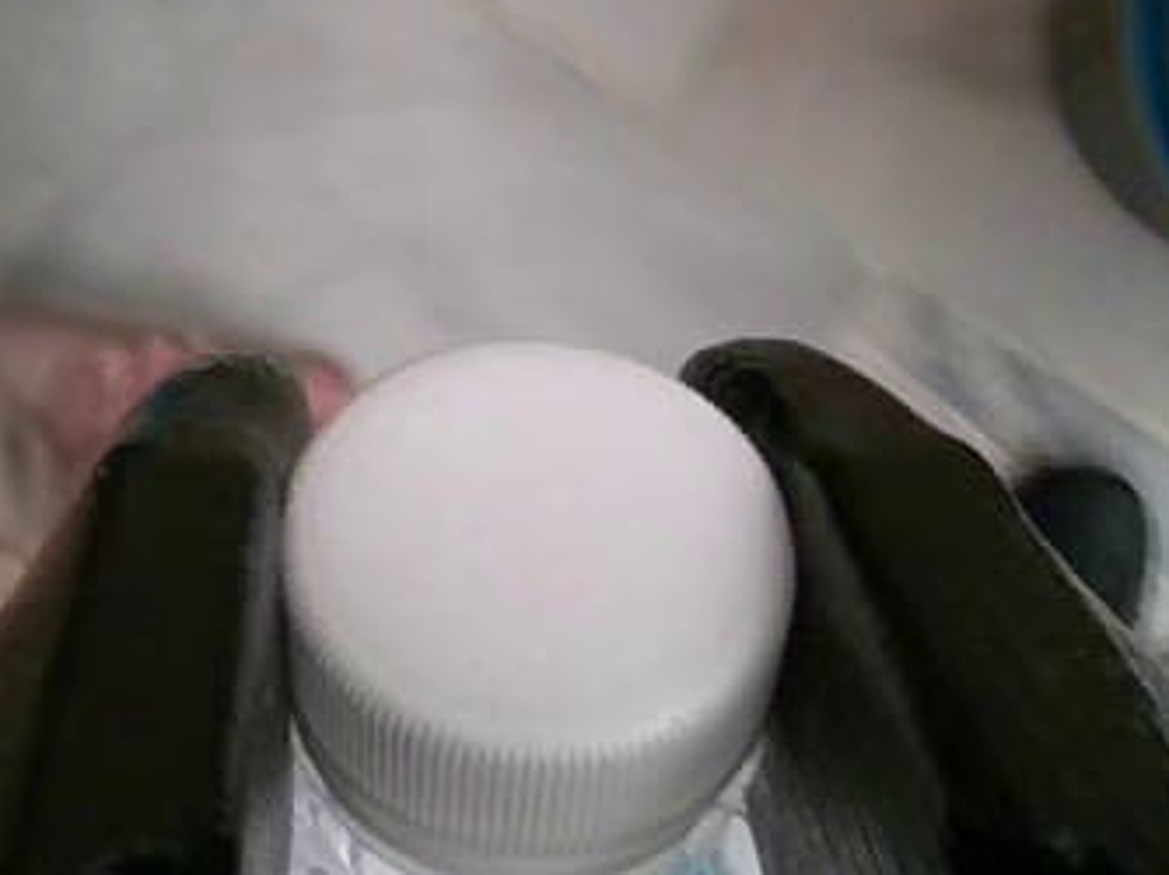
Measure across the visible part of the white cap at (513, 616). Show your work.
Real span ≈ 2.6 cm
Opposite edges: (292, 616), (785, 616)
Span in pixels = 785 − 292 = 493 px
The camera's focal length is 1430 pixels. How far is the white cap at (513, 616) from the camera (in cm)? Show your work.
Depth = focal length × real span ÷ span in pixels = 1430 × 2.6 ÷ 493 = 7.5 cm
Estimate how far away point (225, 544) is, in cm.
7.2
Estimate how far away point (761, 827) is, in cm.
8.5
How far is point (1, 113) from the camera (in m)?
0.801
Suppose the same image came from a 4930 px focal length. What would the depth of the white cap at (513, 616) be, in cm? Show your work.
Depth = focal length × real span ÷ span in pixels = 4930 × 2.6 ÷ 493 = 26.0 cm
